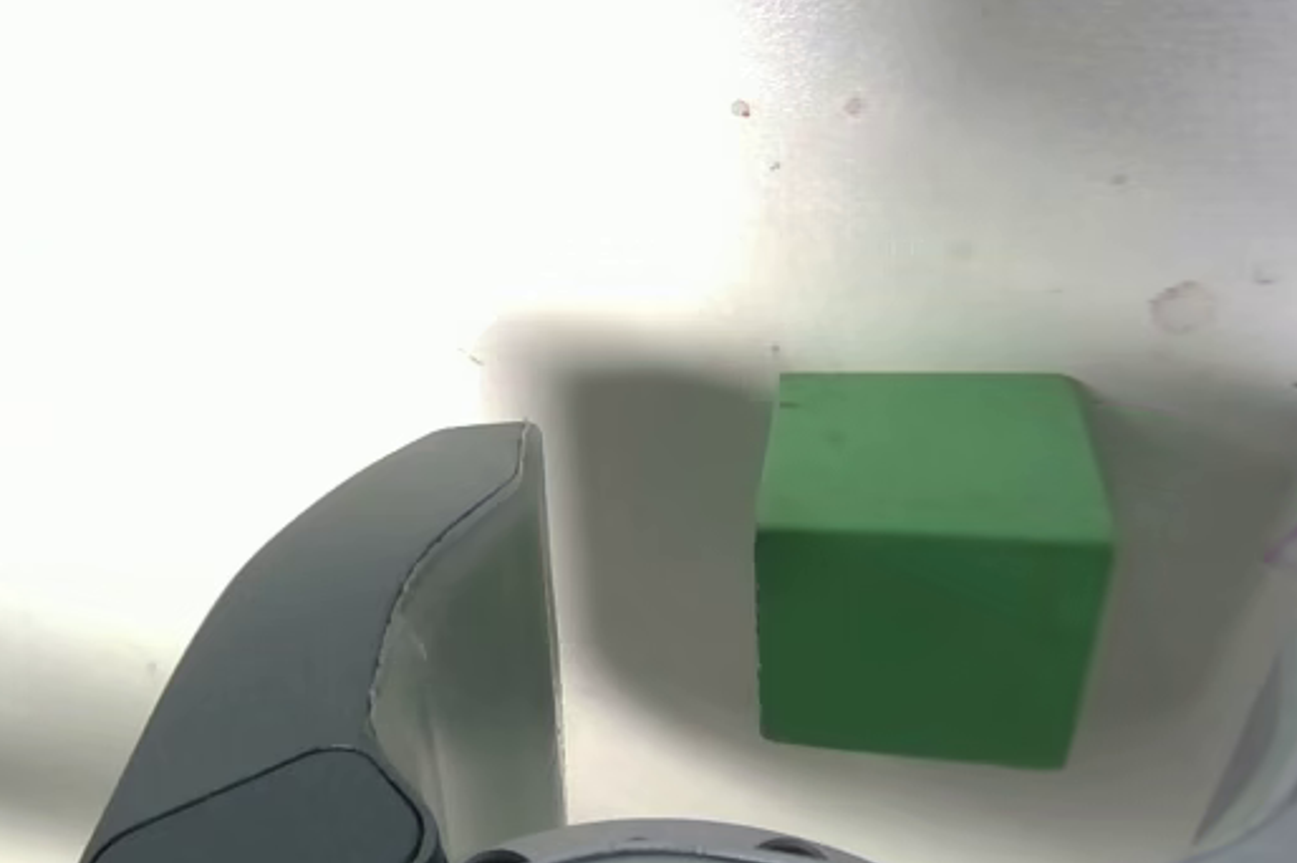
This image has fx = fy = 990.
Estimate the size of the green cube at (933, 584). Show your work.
Physical size ≈ 5.4 cm
Opposite edges: (933, 374), (933, 755)
Size in the image = 755 - 374 = 381 px
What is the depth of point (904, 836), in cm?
20.4
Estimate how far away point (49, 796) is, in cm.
30.0
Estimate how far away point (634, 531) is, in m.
0.177
